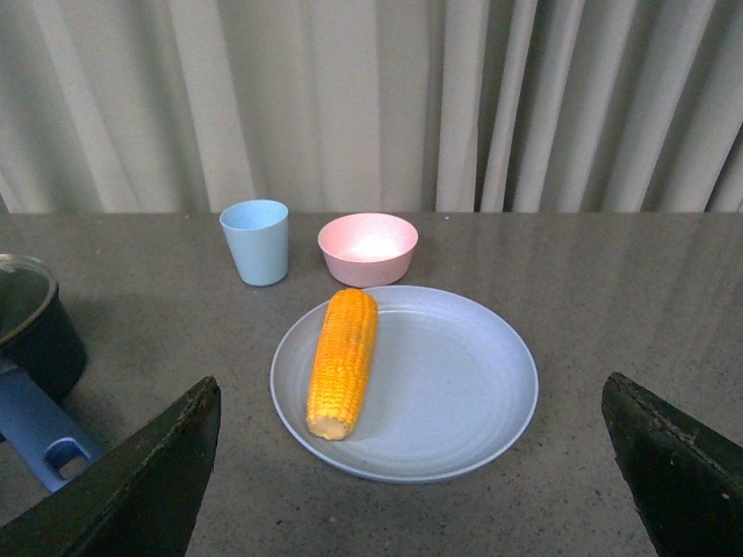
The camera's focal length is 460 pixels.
Does the corn have to be shifted right or left in the frame to come in line with the gripper? right
Relative to the plate at (464, 395), tell me if the corn is right or left in the image. left
